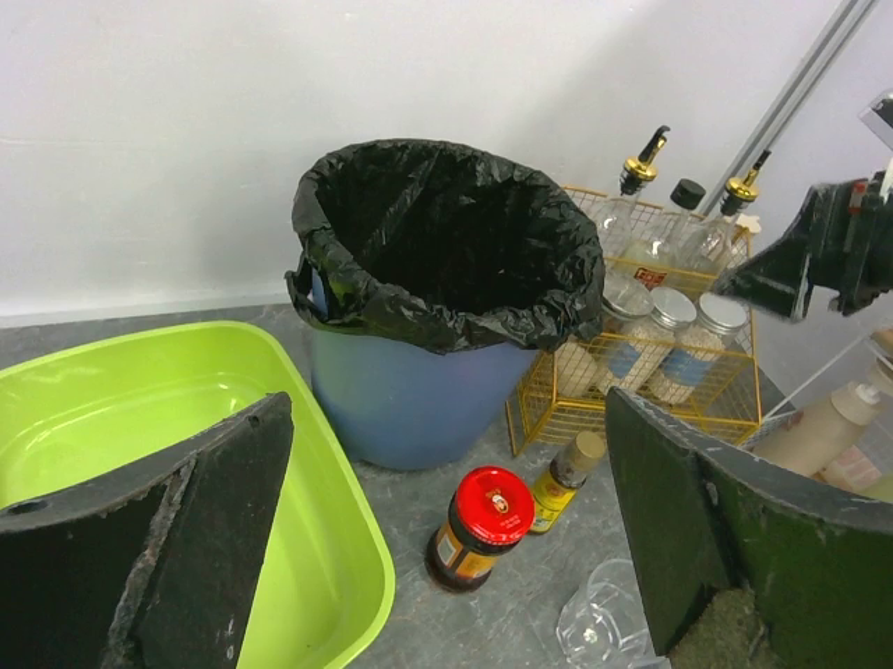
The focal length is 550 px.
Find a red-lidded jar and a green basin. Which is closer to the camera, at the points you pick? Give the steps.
Red-lidded jar: at (491, 508), depth ≈ 43.8 cm
Green basin: at (85, 410), depth ≈ 53.2 cm
Comparison: 43.8 < 53.2
Answer: red-lidded jar
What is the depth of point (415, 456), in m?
0.55
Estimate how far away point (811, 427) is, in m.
0.63
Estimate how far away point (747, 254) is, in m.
0.66
